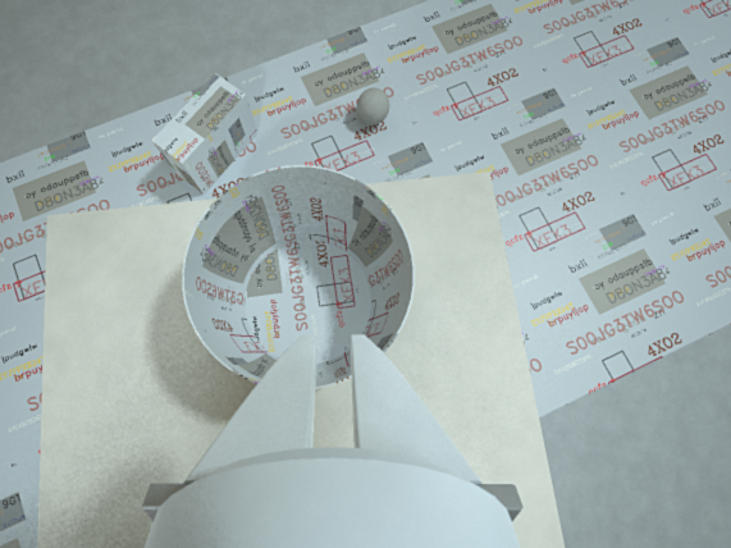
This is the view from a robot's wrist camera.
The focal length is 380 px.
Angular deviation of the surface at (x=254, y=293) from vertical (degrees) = 90°
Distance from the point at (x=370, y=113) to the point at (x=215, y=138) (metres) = 0.180m
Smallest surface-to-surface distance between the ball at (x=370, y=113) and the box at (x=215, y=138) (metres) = 0.123m
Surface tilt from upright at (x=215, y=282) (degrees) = 11°
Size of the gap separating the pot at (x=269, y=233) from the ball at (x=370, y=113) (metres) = 0.142m
